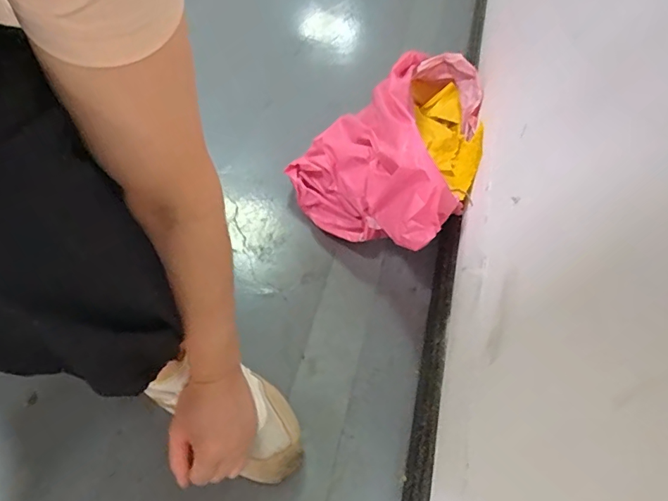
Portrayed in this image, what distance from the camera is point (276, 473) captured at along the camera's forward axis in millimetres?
511

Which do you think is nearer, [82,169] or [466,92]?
[82,169]

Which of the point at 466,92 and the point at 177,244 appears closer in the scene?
the point at 177,244

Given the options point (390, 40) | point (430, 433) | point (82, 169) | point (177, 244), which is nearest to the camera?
point (82, 169)

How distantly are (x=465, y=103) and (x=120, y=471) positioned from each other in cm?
74.3

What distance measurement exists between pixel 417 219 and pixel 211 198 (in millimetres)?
309

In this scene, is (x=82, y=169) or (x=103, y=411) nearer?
(x=82, y=169)

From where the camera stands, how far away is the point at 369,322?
660 millimetres

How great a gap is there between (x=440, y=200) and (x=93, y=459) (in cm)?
50.7

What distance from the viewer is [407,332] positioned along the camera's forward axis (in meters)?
0.65

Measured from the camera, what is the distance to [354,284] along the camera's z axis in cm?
69.9

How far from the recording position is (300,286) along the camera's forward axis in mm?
687

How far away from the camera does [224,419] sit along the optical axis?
0.46 meters

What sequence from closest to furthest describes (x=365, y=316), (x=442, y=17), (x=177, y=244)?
(x=177, y=244)
(x=365, y=316)
(x=442, y=17)

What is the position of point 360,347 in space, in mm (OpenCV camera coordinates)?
(36, 133, 632)

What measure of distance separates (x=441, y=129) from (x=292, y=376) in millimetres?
482

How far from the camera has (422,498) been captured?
0.47 m

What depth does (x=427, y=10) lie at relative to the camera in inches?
59.63

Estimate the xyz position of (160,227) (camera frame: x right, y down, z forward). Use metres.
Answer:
(-0.120, -0.016, 0.320)

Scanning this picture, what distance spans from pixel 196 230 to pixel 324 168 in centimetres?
43.4

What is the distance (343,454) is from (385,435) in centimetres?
5.5

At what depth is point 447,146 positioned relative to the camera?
734 millimetres

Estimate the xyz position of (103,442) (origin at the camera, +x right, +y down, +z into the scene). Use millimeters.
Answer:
(-269, 225, 541)
